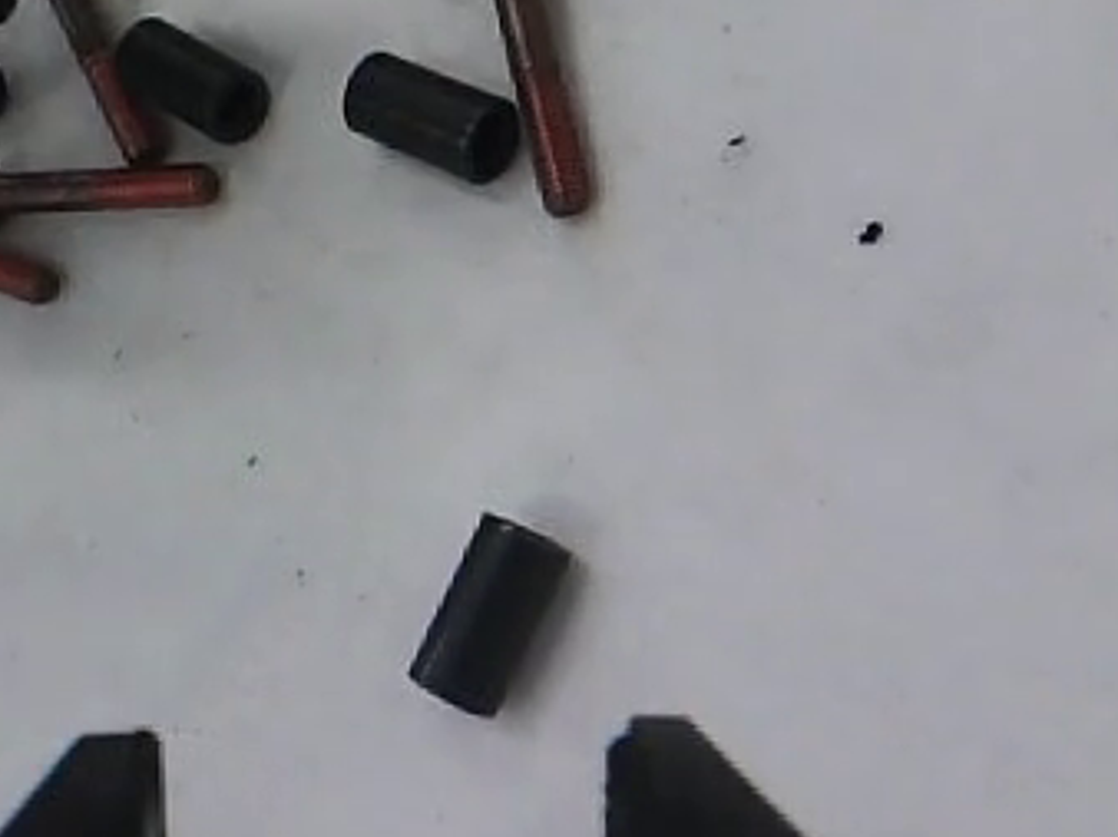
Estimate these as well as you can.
the lone sleeve near (487,613) measured length - 35 millimetres
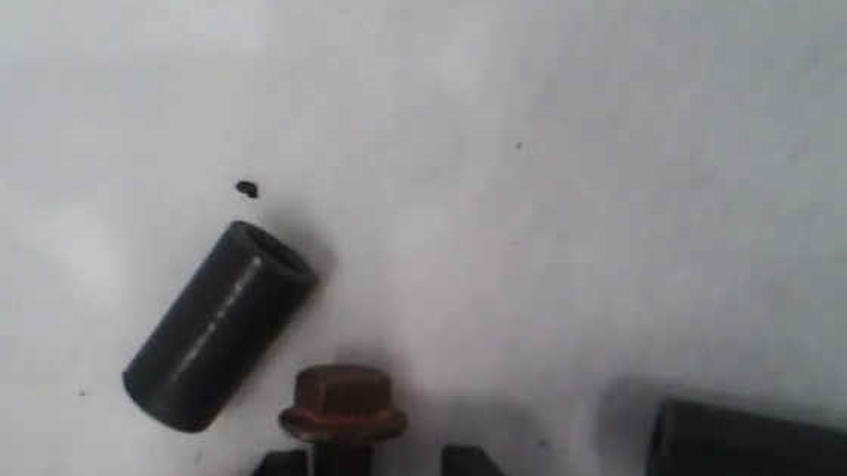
the matte black cylindrical sleeve near (220,324) measured length - 35 millimetres
